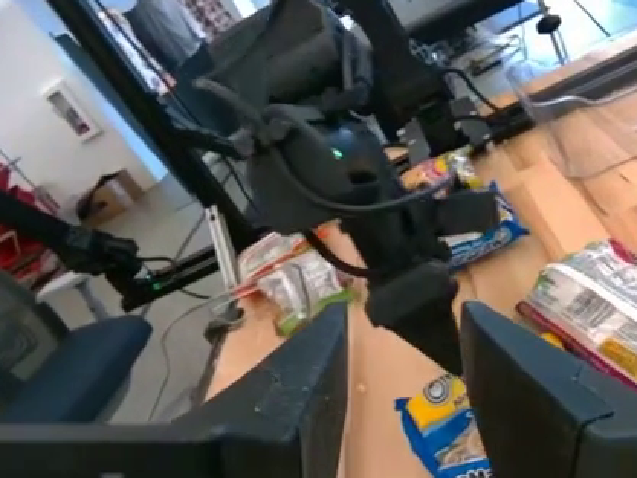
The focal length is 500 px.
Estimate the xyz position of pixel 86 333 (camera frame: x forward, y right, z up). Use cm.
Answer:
(187.3, -83.9, -34.5)

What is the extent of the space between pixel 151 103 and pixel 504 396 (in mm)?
726

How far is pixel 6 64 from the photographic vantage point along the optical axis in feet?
16.80

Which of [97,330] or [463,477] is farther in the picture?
[97,330]

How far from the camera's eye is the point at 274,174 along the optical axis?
0.30m

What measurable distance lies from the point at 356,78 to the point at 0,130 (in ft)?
19.62

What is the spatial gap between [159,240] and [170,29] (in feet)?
7.28

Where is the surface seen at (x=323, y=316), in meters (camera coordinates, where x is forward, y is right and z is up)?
(0.097, 0.001, -0.015)

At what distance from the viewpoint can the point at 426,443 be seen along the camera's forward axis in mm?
372

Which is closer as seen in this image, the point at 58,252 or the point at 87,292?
the point at 58,252

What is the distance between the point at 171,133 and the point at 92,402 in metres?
1.11

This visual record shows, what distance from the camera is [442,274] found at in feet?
0.95

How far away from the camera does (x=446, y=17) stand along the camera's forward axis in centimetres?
96.9

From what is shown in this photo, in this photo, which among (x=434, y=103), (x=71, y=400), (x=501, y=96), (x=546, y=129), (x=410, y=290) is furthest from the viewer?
(x=71, y=400)

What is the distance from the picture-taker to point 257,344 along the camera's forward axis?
0.62 meters

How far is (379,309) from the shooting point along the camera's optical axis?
299 mm

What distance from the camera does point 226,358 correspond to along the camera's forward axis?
62.8 cm

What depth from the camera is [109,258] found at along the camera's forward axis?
88.7cm

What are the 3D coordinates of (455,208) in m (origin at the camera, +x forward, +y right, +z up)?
(0.365, 0.104, 0.023)

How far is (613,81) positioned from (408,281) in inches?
22.20

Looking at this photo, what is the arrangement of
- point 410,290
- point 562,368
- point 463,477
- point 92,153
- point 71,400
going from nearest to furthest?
point 562,368 → point 410,290 → point 463,477 → point 71,400 → point 92,153

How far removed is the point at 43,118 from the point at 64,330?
13.779 feet

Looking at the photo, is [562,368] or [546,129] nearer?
[562,368]
